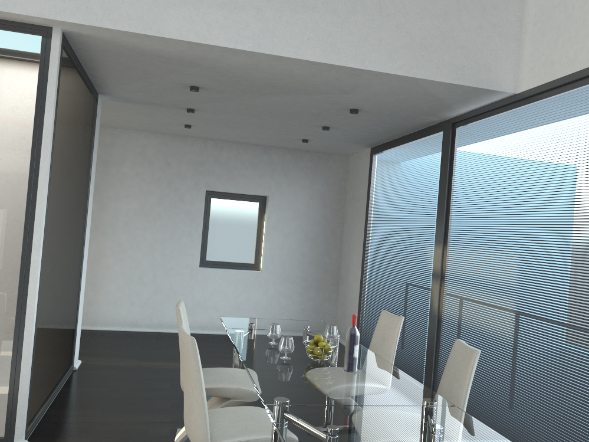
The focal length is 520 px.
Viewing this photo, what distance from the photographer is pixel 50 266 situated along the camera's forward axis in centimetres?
373

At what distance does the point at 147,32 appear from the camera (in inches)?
133

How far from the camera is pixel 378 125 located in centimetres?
553

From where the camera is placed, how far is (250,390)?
3.40 metres

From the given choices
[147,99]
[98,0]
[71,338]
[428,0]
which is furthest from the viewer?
[147,99]

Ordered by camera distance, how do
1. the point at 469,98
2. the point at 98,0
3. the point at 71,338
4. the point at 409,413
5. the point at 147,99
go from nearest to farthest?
1. the point at 409,413
2. the point at 98,0
3. the point at 469,98
4. the point at 71,338
5. the point at 147,99

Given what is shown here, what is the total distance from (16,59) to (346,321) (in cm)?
525

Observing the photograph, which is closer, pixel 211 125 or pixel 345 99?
pixel 345 99

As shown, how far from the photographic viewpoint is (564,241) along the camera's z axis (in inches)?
135

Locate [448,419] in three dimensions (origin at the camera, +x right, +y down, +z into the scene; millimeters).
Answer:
(685, 882, 2330)

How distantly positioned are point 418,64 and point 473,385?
2.55 m

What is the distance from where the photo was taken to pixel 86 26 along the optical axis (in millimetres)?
3318

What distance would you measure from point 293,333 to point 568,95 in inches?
100

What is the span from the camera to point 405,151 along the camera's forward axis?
19.3ft

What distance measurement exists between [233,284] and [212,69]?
13.0 ft

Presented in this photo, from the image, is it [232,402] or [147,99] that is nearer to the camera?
[232,402]

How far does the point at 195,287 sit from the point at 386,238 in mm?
2781

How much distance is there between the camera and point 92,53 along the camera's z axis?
12.6 feet

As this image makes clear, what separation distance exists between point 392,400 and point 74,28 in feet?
9.70

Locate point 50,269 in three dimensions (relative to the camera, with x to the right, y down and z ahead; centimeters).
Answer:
(-174, 35, 374)

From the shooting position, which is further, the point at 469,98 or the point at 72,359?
the point at 72,359

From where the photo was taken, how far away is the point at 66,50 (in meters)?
3.63

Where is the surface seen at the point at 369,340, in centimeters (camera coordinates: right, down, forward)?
(92, 146, 642)
